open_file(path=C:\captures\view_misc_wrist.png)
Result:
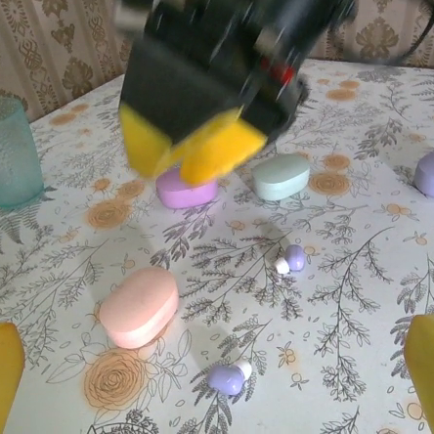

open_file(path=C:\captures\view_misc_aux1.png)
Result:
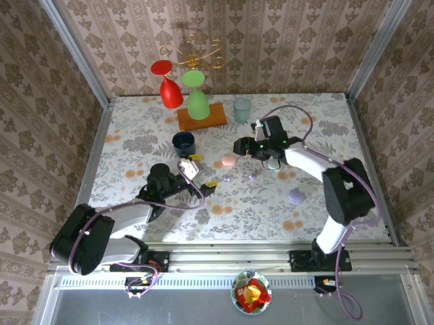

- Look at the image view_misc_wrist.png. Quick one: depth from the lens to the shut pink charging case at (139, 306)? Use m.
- I'd estimate 0.252m.
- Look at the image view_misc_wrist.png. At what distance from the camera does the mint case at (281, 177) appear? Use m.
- The camera is 0.352m from the mint case at (281, 177).
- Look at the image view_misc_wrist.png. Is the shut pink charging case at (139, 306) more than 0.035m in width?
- yes
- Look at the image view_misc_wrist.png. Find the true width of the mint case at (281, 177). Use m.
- Probably around 0.057m.
